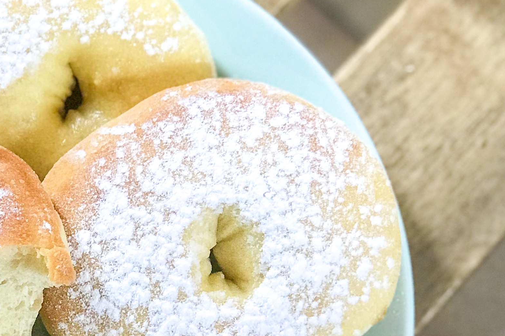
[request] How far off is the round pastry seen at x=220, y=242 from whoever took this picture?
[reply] About 371 millimetres.
